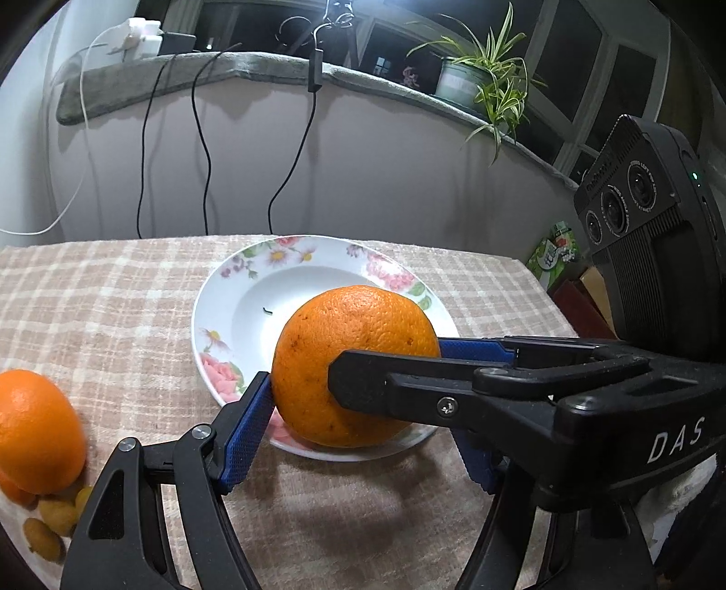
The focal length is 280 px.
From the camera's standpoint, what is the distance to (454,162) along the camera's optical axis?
0.460 meters

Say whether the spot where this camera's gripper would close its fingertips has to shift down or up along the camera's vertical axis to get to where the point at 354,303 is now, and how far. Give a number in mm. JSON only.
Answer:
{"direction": "up", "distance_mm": 34}

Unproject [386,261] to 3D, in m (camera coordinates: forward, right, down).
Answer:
(0.239, 0.025, -0.035)

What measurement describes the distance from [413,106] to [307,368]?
442 millimetres

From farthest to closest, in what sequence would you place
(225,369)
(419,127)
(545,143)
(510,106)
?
1. (545,143)
2. (419,127)
3. (510,106)
4. (225,369)

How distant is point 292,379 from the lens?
0.328 feet

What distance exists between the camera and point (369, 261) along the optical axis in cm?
23.8

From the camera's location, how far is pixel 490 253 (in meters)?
0.683

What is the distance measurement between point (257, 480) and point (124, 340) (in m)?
0.131

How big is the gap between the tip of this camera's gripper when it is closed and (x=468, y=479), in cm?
10.8

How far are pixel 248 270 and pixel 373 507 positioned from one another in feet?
0.576

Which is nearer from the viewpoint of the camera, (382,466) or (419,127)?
(382,466)

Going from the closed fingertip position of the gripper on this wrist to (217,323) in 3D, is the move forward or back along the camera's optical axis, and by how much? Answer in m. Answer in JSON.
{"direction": "forward", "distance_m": 0.022}

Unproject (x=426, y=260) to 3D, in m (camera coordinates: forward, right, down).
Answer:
(0.330, 0.083, -0.051)

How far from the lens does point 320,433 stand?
100 millimetres

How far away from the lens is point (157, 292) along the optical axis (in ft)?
0.593

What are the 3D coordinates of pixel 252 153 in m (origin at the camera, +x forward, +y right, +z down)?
(0.352, -0.157, -0.222)

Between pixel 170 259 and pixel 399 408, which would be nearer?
pixel 399 408

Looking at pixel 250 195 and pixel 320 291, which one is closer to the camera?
pixel 320 291

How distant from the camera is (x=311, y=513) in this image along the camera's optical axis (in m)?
0.112

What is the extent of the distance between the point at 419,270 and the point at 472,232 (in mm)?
387

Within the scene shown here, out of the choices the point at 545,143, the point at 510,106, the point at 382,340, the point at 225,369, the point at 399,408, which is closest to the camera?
the point at 399,408

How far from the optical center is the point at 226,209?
404mm

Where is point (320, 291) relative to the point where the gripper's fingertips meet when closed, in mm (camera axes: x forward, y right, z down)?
(93, -30, -43)

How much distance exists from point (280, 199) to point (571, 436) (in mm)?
466

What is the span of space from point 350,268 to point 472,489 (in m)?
0.193

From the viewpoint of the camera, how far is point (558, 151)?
1361 millimetres
